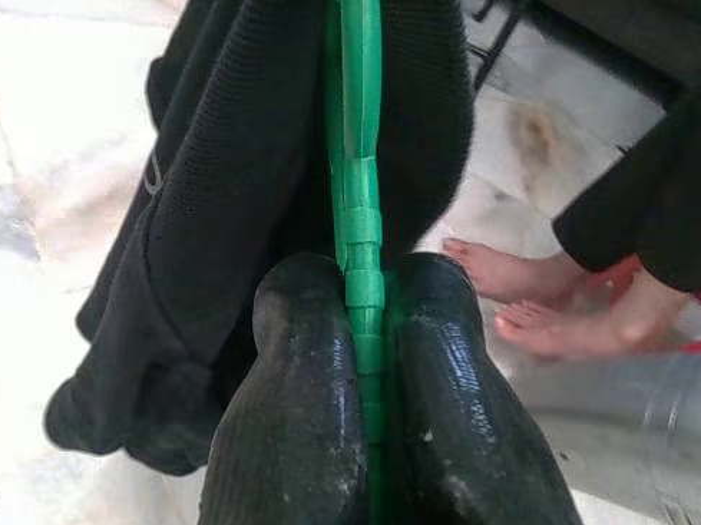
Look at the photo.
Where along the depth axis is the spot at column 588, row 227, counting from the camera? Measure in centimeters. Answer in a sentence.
The depth of the spot at column 588, row 227 is 83.7 cm.
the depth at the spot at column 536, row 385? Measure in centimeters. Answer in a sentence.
Along the camera's viewing axis, the spot at column 536, row 385 is 36.8 cm out.
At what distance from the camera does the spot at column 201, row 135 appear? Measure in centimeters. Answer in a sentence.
Seen from the camera, the spot at column 201, row 135 lies at a depth of 11.7 cm.
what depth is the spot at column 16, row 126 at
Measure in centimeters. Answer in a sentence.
The z-distance from the camera to the spot at column 16, row 126 is 82.4 cm.
